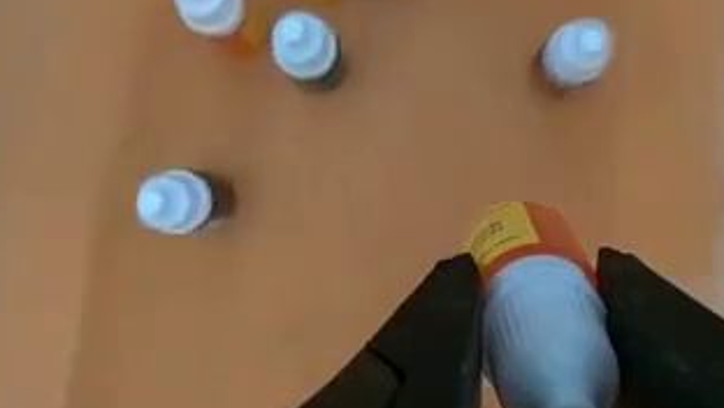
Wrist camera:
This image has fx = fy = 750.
the surface at (667, 40) depth: 0.24 m.
the surface at (226, 84) z-depth: 0.25 m.
measured distance the surface at (467, 351) to the surface at (3, 304): 0.22 m.
distance between the surface at (618, 232) and the surface at (163, 68): 0.16 m.
proximity winner the surface at (467, 351) vs the surface at (618, 232): The surface at (467, 351).
sensor-to-surface at (163, 68) distance: 0.25 m.
